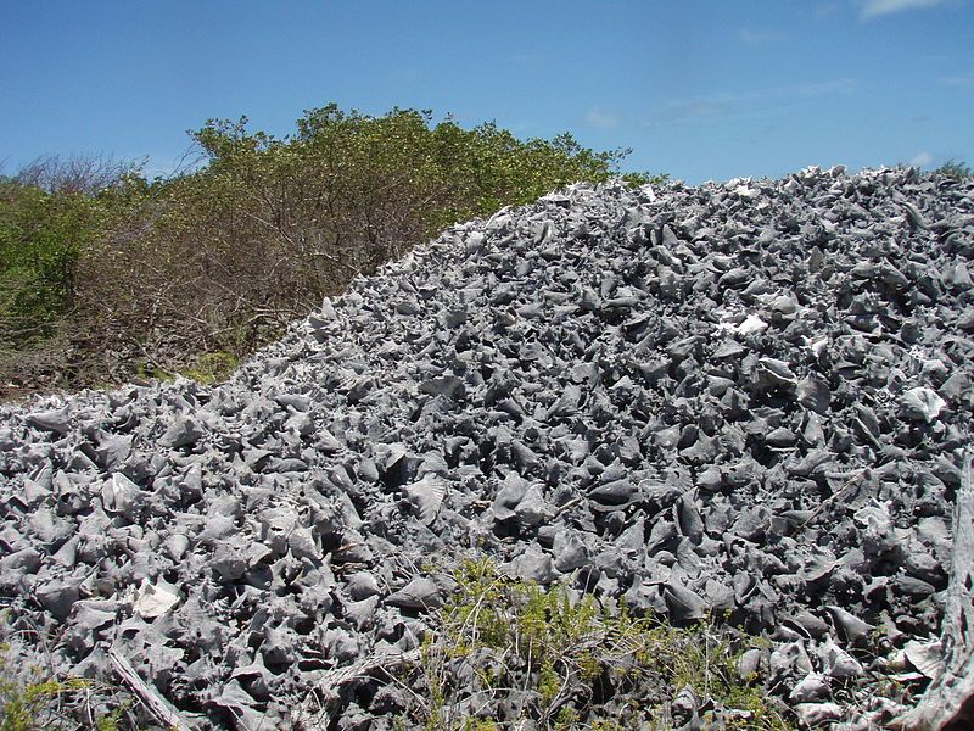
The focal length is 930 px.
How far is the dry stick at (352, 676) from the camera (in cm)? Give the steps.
Opposite edges: (300, 712), (417, 649)
True size ≈ 33.9 cm
Apparent size = sqrt((417 - 300)^2 + (712 - 649)^2) = 133 px
Depth = focal length * true size / apparent size = 930 * 33.9 / 133 = 237.0 cm
